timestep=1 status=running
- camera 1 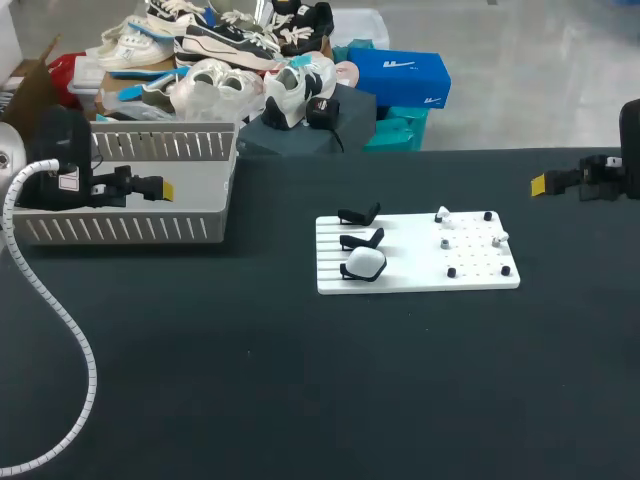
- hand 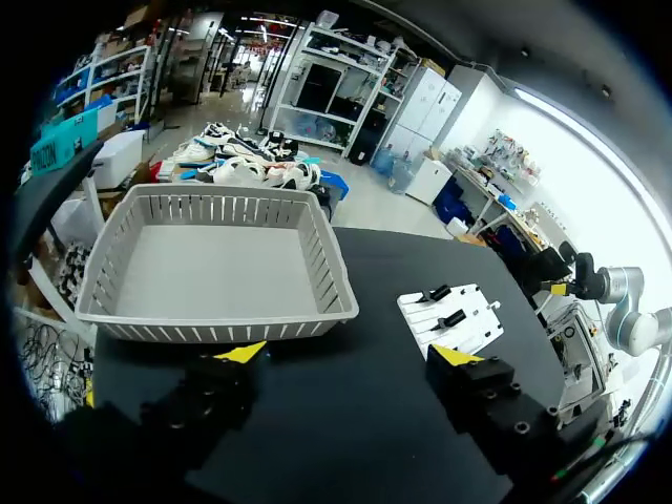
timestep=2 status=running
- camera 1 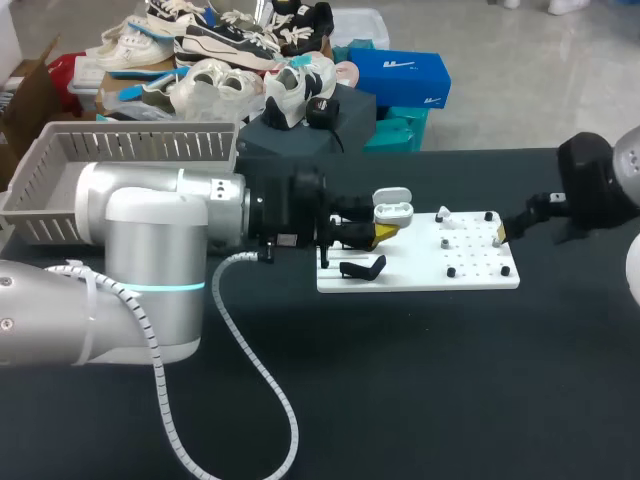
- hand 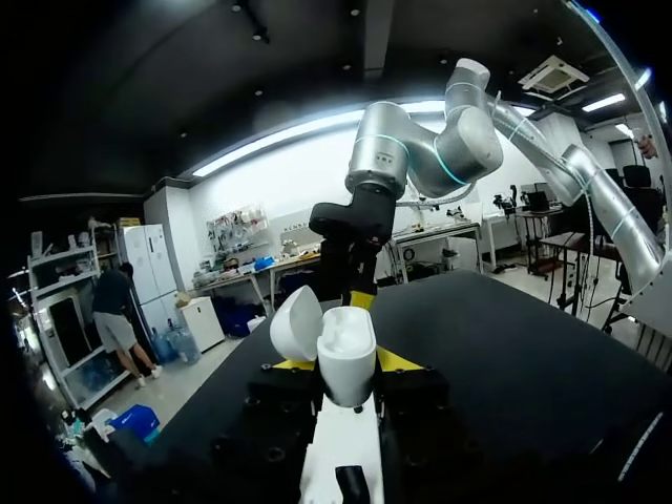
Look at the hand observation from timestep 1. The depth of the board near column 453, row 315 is 14.8 inches.
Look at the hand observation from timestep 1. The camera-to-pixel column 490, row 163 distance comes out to 112.0 inches.
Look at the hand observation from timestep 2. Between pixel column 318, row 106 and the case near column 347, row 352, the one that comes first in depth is the case near column 347, row 352.
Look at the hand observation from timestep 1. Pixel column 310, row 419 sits 8.1 inches from the camera.
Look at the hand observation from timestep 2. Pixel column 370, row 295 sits 9.6 inches from the camera.
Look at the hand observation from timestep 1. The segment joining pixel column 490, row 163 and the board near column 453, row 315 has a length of 145.3 inches.
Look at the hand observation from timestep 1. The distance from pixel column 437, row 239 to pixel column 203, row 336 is 24.6 inches.
